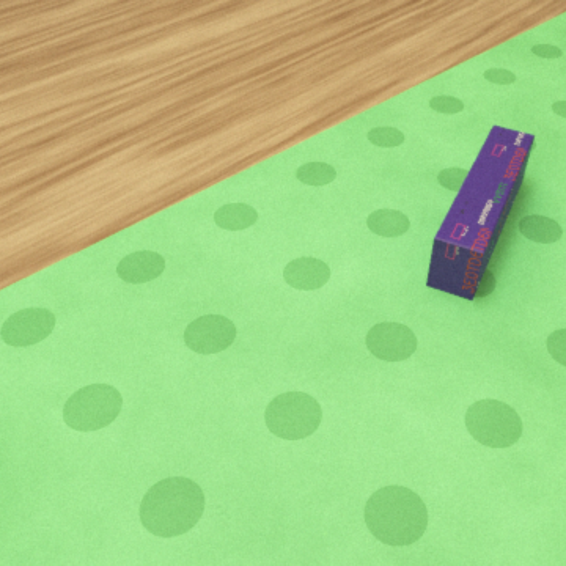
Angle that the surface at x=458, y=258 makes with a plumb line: 0°
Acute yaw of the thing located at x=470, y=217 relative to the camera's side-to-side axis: 63°
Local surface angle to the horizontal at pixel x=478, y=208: 0°
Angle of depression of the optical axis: 46°
